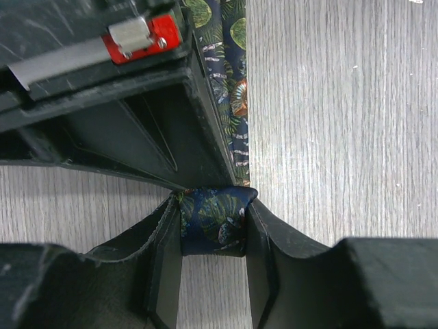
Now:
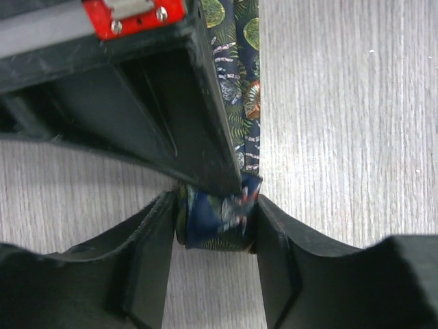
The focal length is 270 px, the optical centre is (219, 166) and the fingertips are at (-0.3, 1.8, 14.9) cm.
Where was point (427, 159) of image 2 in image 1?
[407, 173]
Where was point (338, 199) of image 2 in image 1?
[320, 211]
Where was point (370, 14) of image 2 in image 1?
[355, 31]
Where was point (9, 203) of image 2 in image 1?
out of view
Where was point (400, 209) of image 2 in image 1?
[381, 222]
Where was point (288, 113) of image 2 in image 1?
[273, 125]
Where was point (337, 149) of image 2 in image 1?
[320, 162]
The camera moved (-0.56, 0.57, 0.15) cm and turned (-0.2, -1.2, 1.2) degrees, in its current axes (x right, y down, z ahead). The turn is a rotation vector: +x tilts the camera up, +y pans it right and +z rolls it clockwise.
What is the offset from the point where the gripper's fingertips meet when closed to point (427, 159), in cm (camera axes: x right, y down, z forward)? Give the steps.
Match in image 1: (407, 173)
Lens distortion: small
Without the rotation = (407, 173) rotated by (0.2, 1.2, -1.2) degrees = (416, 168)
Shift in x = 416 − 427 = -11 px
Pixels from centre = 416 − 219 = 197 px
Depth = (focal length × move right − pixels from centre × move ahead) / shift = (270 × (-0.56) − 197 × 0.15) / (-11) = (-151.2 − 29.55) / (-11) = -180.75 / (-11) = 16.4 cm
Right of the camera ≈ 12.8 cm
Down from the camera ≈ -0.4 cm
Offset = (right, down, depth) − fingertips = (12.8, -0.4, 16.4) − (-0.3, 1.8, 14.9) = (13.1, -2.2, 1.5) cm
Between the fingers? no
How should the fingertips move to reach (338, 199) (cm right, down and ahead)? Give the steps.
Match in image 1: (320, 211)
Lens distortion: small
Without the rotation = (320, 211) rotated by (0.2, 1.2, -1.2) degrees = (327, 208)
Shift in x = 327 − 338 = -11 px
Pixels from centre = 327 − 219 = 108 px
Depth = (focal length × move right − pixels from centre × move ahead) / shift = (270 × (-0.56) − 108 × 0.15) / (-11) = (-151.2 − 16.2) / (-11) = -167.4 / (-11) = 15.2 cm
Right of the camera = (x − centre x) × depth / focal length = (338 − 219) × 15.2 / 270 = 6.7 cm
Down from the camera = (y − centre y) × depth / focal length = (199 − 166) × 15.2 / 270 = 1.9 cm
Offset = (right, down, depth) − fingertips = (6.7, 1.9, 15.2) − (-0.3, 1.8, 14.9) = (7.0, 0.1, 0.3) cm
Between the fingers? no
